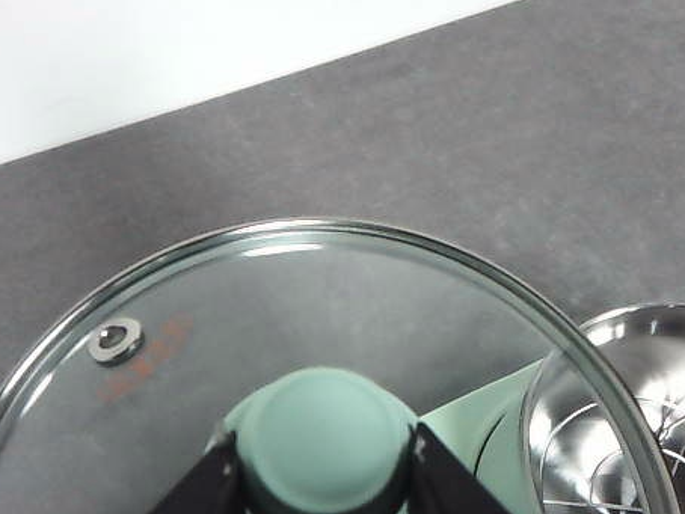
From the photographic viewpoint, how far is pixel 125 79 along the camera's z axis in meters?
0.495

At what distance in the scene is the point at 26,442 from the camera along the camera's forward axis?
0.507ft

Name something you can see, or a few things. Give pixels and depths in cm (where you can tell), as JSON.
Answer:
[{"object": "open small steamer", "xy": [676, 452]}, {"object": "lid", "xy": [285, 303], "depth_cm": 18.3}]

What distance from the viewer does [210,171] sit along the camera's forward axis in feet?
1.678

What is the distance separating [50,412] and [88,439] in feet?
0.036

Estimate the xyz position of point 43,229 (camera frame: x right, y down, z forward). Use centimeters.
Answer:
(-20.8, -1.9, 47.4)

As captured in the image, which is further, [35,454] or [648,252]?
[648,252]

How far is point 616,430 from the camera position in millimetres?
167

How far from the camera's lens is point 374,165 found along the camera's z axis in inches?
20.63

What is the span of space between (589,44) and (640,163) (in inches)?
5.28

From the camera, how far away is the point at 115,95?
503mm

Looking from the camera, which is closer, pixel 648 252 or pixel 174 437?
pixel 174 437

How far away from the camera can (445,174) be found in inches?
20.67

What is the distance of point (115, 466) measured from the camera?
15.9 centimetres

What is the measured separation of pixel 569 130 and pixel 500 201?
0.099m

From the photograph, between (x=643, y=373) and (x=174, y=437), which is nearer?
(x=174, y=437)

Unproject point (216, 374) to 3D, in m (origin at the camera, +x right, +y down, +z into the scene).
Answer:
(-0.032, 0.030, 0.175)
